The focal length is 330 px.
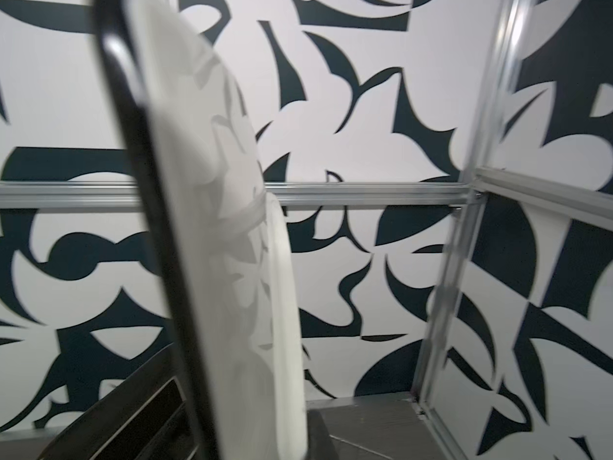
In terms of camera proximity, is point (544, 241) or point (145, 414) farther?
point (544, 241)

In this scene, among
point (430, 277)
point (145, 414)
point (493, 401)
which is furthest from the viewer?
point (430, 277)

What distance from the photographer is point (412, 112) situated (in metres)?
0.548

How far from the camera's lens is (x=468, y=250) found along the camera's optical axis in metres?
0.624

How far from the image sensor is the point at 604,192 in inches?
16.28

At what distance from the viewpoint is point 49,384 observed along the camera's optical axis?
0.549m

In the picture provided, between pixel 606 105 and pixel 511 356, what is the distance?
0.346 metres

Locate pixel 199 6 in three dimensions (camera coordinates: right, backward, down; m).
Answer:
(-0.144, -0.432, -0.277)

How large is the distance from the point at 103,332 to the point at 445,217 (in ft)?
2.118

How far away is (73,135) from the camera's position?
1.454 feet

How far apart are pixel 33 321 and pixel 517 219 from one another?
31.28 inches

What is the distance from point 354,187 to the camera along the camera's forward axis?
532 millimetres

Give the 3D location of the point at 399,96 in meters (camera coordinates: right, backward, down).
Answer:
(0.144, -0.535, -0.196)

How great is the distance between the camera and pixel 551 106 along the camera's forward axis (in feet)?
1.575

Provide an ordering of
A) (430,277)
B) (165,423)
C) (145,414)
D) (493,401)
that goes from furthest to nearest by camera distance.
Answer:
(430,277) > (493,401) > (165,423) > (145,414)

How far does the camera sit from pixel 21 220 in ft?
1.518

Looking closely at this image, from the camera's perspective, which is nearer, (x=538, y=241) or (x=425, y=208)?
(x=538, y=241)

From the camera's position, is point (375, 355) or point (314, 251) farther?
point (375, 355)

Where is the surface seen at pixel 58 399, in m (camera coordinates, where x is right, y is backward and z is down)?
(-0.456, -0.560, 0.291)

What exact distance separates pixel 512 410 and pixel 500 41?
21.11 inches

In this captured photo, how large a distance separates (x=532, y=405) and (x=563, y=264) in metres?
0.204

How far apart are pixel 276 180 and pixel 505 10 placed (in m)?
0.414

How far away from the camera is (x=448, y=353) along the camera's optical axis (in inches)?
26.95
